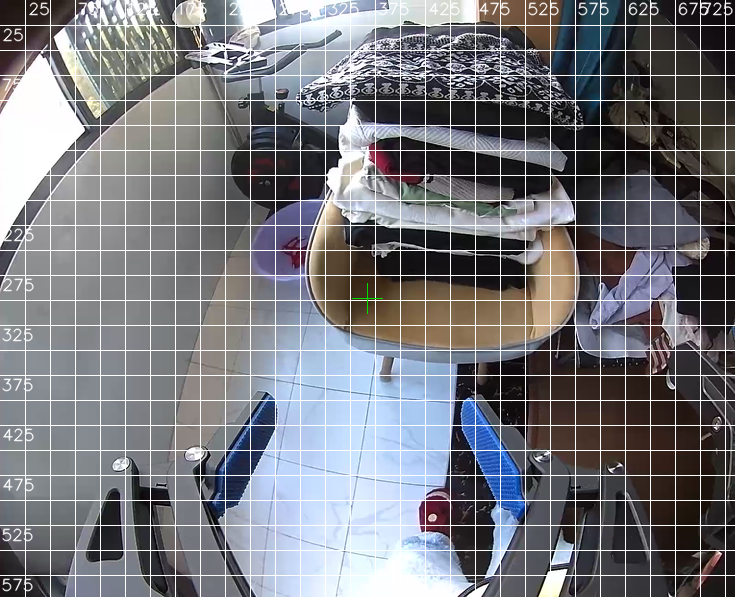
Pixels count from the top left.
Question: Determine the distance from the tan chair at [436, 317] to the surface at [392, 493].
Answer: 61 cm.

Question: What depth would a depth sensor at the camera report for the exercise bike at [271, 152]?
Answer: 97 cm.

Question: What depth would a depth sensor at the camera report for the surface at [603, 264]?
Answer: 46 cm.

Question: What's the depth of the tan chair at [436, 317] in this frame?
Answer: 59 cm.

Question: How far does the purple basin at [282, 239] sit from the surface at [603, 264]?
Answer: 128 cm.

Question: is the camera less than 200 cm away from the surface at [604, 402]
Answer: Yes.

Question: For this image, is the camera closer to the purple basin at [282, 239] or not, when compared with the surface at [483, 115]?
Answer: No.

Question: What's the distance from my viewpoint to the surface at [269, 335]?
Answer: 110 cm.

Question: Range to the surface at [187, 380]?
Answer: 107 cm.

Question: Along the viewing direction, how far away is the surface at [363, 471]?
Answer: 83 cm.

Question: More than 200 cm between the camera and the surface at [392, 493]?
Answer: No.

